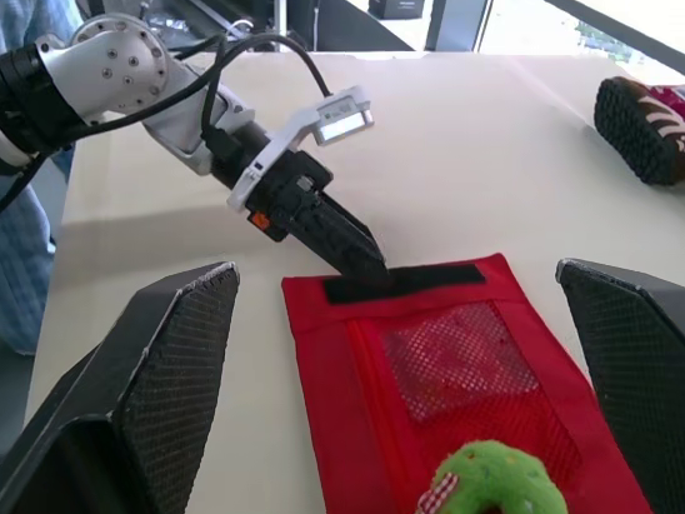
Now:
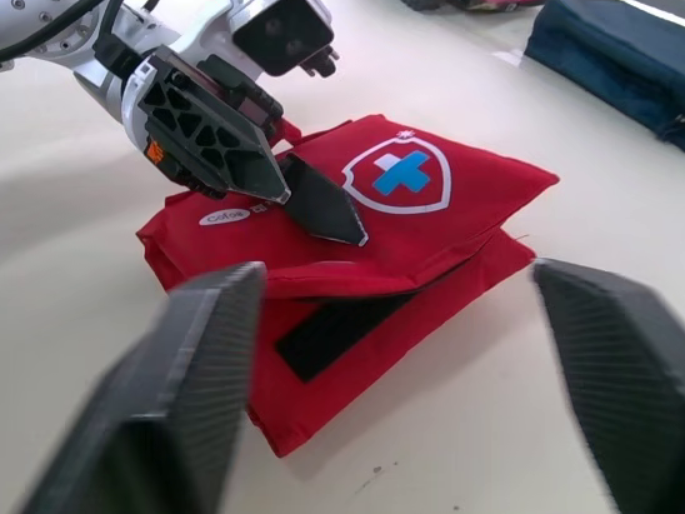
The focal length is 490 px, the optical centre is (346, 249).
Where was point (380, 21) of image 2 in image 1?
[599, 188]
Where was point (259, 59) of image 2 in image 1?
moved
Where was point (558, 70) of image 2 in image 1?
out of view
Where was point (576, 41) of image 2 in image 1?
out of view
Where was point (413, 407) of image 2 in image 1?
out of view
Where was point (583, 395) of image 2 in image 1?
on the gripper
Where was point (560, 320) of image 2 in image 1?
on the gripper
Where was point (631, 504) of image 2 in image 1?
on the gripper
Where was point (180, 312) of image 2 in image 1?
on the gripper
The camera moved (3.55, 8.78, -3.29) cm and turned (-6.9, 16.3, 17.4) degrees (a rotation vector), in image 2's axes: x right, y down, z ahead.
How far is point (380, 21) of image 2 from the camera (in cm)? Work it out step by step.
Match in image 1: (599, 188)
Lens distortion: small
Without the rotation = (599, 188) rotated by (6.9, -16.3, -17.4) degrees = (412, 87)
Parallax in y = 87 - 21 = 66 px
Pixels from centre = 87 - 249 = -162 px
Depth = (focal length * move down - pixels from centre * move ahead) / parallax = (490 * 8.78 - (-162) * (-3.29)) / 66 = (4302.2 - 532.98) / 66 = 3769.22 / 66 = 57.1 cm
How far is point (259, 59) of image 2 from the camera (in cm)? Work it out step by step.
Match in image 1: it moved, so can't triangulate
Estimated depth ≈ 26.4 cm
